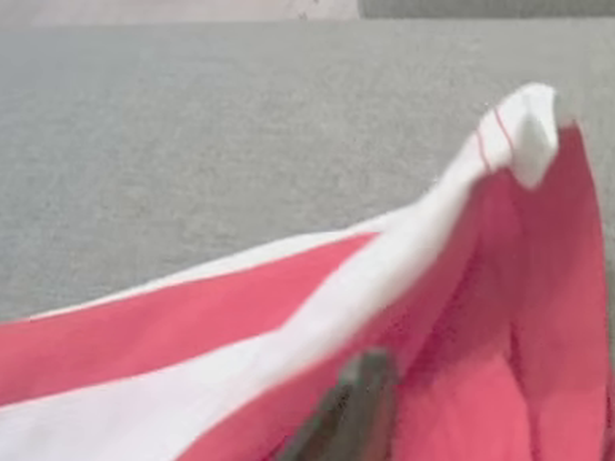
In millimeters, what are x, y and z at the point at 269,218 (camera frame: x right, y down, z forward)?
(-9, -3, 222)

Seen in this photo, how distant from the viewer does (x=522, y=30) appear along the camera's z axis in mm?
249

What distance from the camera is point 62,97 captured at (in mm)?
314

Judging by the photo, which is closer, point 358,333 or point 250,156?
point 358,333

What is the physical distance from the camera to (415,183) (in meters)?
0.209

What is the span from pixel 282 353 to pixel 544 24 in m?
0.151

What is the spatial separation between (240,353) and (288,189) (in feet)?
0.203

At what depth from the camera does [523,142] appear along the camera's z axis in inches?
5.47

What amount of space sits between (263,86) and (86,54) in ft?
0.300

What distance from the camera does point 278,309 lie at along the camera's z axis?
18.4 centimetres

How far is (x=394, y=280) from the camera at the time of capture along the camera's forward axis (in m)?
0.148

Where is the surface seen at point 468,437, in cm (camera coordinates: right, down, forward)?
(2.8, 3.8, 13.9)

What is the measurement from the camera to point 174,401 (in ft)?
0.585

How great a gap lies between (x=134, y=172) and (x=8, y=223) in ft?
0.132

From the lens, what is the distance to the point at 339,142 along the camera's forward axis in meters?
0.234

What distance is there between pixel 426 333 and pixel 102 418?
7.6 centimetres

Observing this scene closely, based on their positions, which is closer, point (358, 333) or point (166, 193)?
point (358, 333)

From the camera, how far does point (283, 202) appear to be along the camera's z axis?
224mm

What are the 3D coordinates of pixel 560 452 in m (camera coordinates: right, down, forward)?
(0.043, 0.039, 0.131)

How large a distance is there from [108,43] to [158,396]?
0.632 feet
